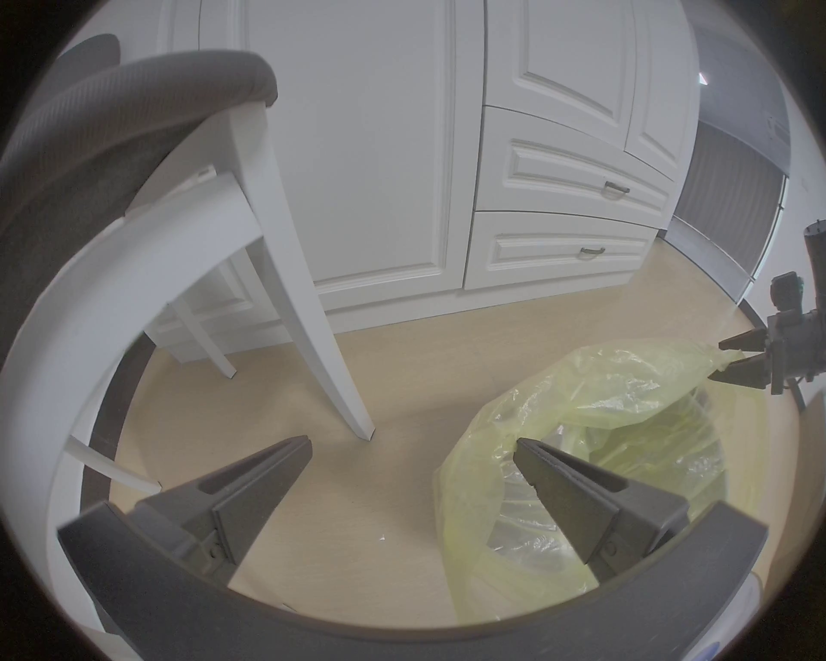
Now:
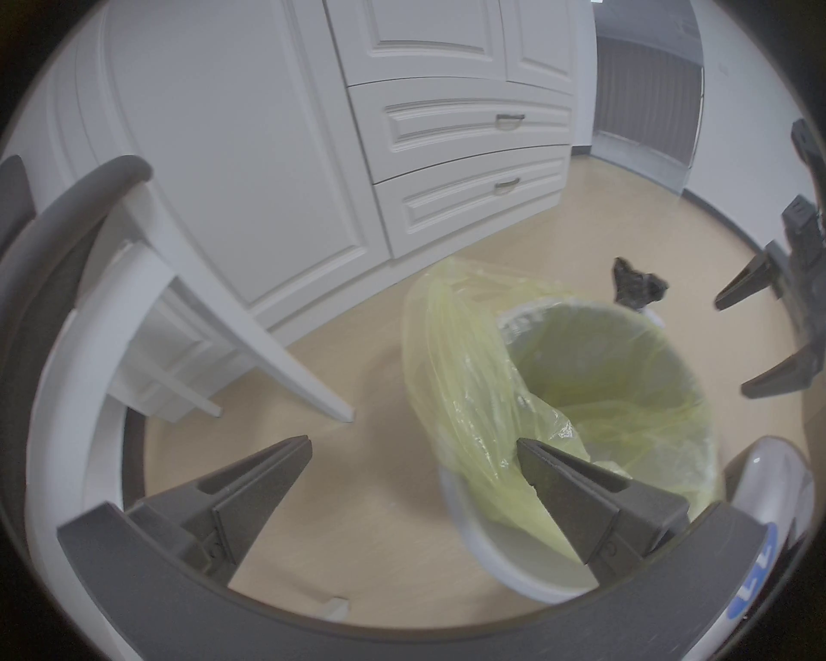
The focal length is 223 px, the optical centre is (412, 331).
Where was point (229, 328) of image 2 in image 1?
[296, 321]
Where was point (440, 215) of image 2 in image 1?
[522, 262]
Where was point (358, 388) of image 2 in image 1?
[385, 408]
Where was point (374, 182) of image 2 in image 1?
[476, 209]
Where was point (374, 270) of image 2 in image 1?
[440, 293]
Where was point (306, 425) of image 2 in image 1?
[315, 425]
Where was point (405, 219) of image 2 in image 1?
[489, 255]
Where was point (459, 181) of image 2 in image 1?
[552, 235]
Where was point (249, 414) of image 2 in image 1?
[263, 388]
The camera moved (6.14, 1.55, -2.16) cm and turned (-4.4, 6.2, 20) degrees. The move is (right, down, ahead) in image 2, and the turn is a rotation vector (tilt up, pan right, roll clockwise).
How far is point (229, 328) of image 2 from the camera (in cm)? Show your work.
Match in image 1: (296, 321)
Lens distortion: too large to triangulate
Depth ≈ 16.1 cm
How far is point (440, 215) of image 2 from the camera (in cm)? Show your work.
Match in image 1: (522, 262)
Lens distortion: too large to triangulate
Depth ≈ 50.7 cm
